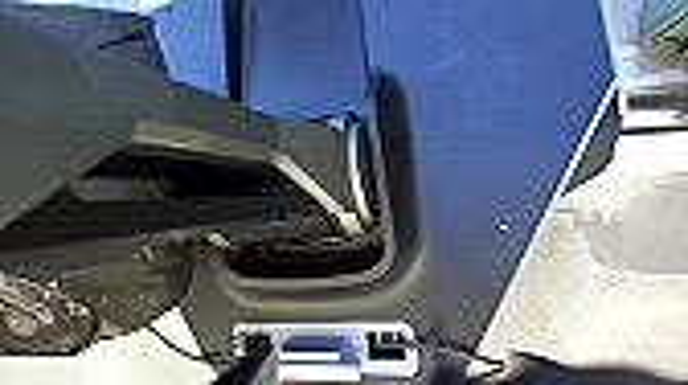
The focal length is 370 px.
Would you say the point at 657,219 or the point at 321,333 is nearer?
the point at 321,333

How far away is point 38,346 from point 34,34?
1.037ft

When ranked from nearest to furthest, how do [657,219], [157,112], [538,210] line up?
[157,112] < [538,210] < [657,219]

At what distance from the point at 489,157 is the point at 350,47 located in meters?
0.210

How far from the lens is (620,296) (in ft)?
1.971

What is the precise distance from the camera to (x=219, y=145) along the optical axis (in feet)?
0.680

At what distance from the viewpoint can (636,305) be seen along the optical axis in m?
0.593

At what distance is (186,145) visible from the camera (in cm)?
18.5

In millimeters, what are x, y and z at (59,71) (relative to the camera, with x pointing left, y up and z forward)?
(92, 39, 120)

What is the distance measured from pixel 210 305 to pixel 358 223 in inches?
9.87

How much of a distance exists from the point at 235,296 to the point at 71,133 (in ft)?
1.232

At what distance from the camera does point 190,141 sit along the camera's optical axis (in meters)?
0.186

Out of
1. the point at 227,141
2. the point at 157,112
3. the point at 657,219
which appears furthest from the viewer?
the point at 657,219

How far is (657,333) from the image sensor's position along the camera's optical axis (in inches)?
22.87

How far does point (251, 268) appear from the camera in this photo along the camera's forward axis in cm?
44.0

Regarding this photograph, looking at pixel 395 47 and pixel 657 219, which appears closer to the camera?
pixel 395 47

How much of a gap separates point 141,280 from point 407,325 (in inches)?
10.34

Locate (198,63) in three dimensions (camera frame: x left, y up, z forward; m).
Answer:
(0.200, 0.180, 0.515)

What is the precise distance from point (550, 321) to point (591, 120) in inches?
16.51

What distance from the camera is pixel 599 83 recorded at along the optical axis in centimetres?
35.0

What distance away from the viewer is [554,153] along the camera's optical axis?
1.176 ft

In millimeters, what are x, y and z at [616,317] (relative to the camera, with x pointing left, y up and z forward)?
(-443, -203, 601)

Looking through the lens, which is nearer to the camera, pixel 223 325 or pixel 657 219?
pixel 223 325
